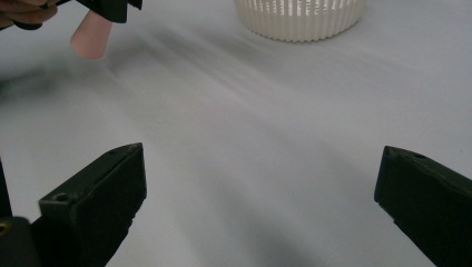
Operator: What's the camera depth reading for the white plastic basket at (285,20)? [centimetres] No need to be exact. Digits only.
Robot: 23
